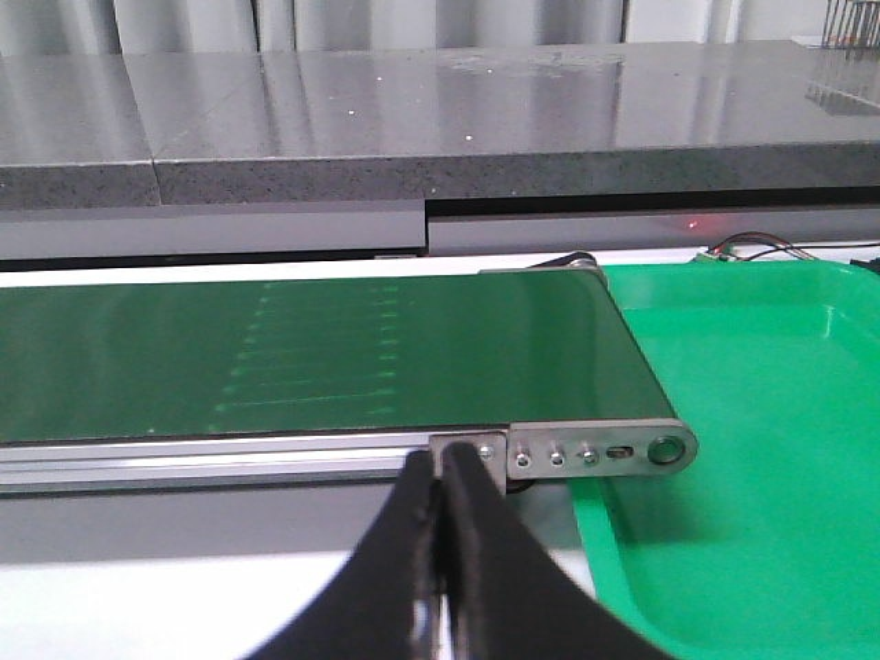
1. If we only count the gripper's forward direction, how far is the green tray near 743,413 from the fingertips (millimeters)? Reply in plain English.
In the gripper's forward direction, the gap from the tips to the green tray near 743,413 measures 258 millimeters.
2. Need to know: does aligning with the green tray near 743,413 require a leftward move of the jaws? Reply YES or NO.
NO.
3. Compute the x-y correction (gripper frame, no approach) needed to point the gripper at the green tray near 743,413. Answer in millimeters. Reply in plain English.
To center the green tray near 743,413 on the tool axis, the gripper moves 175 millimeters right and 124 millimeters down.
